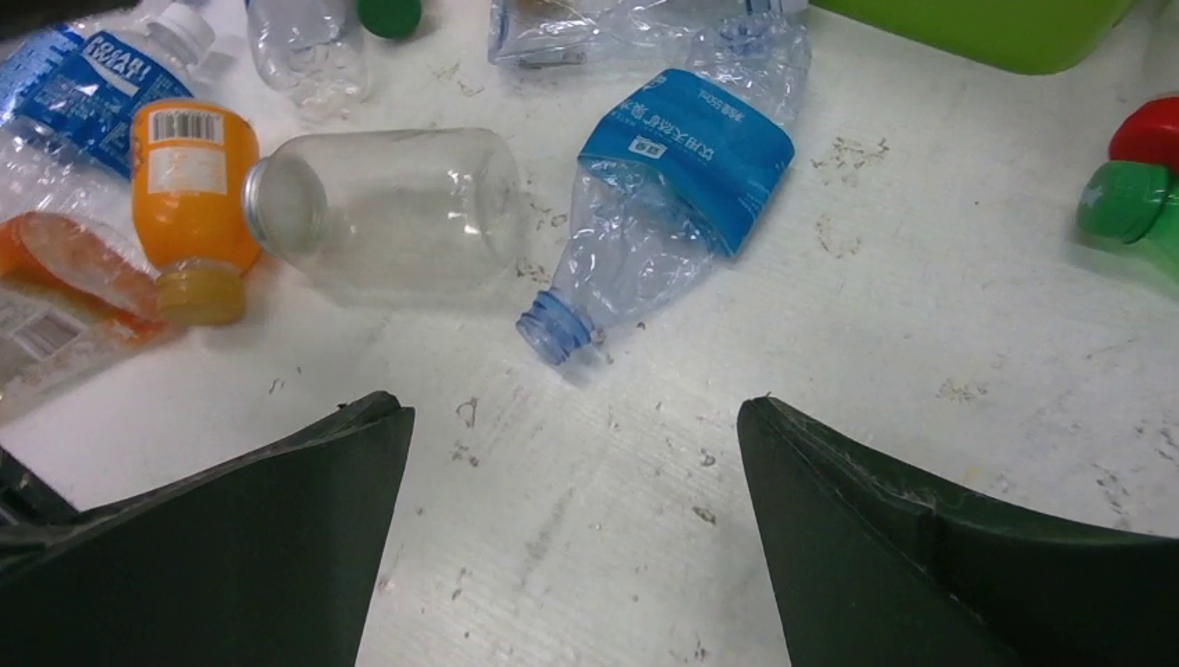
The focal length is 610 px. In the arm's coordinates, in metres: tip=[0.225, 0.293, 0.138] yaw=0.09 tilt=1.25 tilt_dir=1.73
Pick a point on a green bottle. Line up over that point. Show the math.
Green bottle: pixel (1128, 209)
Where the gripper would land: (638, 477)
Gap right in the image ≈ 0.200 m
Gap up in the image ≈ 0.091 m
Image right, in the arm's axes = (cos(yaw), sin(yaw)) = (cos(0.09), sin(0.09)) = (0.996, 0.090)
Image up, in the arm's axes = (-sin(yaw), cos(yaw)) = (-0.090, 0.996)
Move = gap right * image right + gap up * image up = 0.200 * (0.996, 0.090) + 0.091 * (-0.090, 0.996) = (0.191, 0.109) m
New position = tip + move = (0.225, 0.293) + (0.191, 0.109) = (0.416, 0.402) m
Distance to move = sqrt(0.191^2 + 0.109^2) = 0.220 m
Lined up to begin with (within 0.02 m)? 0.220 >= 0.02, so no
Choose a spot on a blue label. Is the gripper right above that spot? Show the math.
Blue label: pixel (681, 128)
Where the gripper would land: (638, 477)
Gap right in the image ≈ 0.031 m
Gap up in the image ≈ 0.155 m
Image right, in the arm's axes = (cos(yaw), sin(yaw)) = (cos(0.09), sin(0.09)) = (0.996, 0.090)
Image up, in the arm's axes = (-sin(yaw), cos(yaw)) = (-0.090, 0.996)
Move = gap right * image right + gap up * image up = 0.031 * (0.996, 0.090) + 0.155 * (-0.090, 0.996) = (0.017, 0.157) m
New position = tip + move = (0.225, 0.293) + (0.017, 0.157) = (0.242, 0.450) m
Distance to move = sqrt(0.017^2 + 0.157^2) = 0.158 m
Lined up (within 0.02 m)? 0.158 >= 0.02, so no
